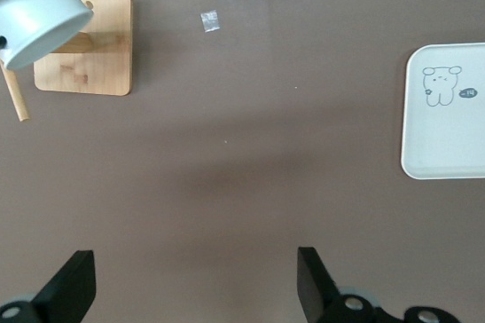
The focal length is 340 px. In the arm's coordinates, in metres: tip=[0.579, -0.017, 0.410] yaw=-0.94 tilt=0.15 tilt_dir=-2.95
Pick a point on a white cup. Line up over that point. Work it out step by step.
White cup: at (20, 2)
Going straight down, the gripper lands at: (229, 108)
Gap right in the image ≈ -0.154 m
Gap up in the image ≈ 0.136 m
Image right, in the arm's axes = (cos(yaw), sin(yaw)) = (cos(-0.94), sin(-0.94)) = (0.590, -0.808)
Image up, in the arm's axes = (-sin(yaw), cos(yaw)) = (0.808, 0.590)
Move = gap right × image right + gap up × image up = -0.154 × (0.590, -0.808) + 0.136 × (0.808, 0.590) = (0.019, 0.205) m
New position = tip + move = (0.579, -0.017) + (0.019, 0.205) = (0.598, 0.188) m
Distance to move = √(0.019² + 0.205²) = 0.206 m
Lined up to begin with (within 0.02 m)? 0.206 ≥ 0.02, so no
